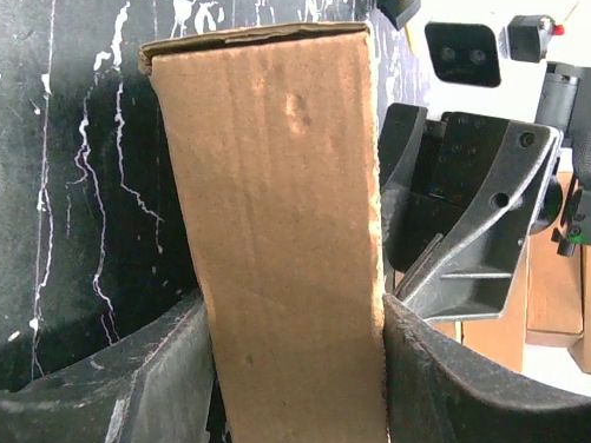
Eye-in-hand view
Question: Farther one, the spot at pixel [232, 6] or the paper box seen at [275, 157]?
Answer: spot at pixel [232, 6]

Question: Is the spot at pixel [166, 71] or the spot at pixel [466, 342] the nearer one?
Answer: spot at pixel [166, 71]

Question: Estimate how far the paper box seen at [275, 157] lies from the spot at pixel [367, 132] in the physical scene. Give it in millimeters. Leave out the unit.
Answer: 22

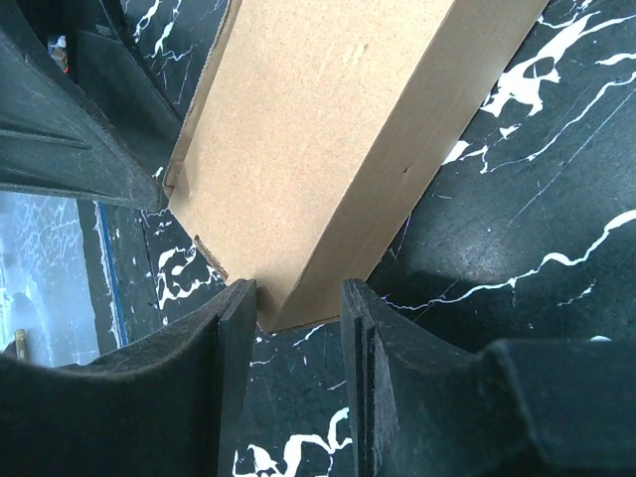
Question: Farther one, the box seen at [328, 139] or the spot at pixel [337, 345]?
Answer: spot at pixel [337, 345]

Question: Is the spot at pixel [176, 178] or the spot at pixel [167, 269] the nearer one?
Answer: spot at pixel [176, 178]

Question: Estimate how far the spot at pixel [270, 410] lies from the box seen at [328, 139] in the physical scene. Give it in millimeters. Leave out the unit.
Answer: 161

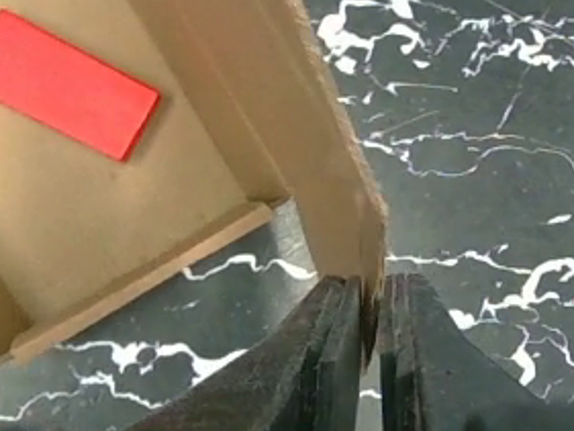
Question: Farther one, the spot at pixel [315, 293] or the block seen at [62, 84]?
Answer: block seen at [62, 84]

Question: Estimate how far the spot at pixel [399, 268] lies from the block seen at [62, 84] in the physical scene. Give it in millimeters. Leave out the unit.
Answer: 139

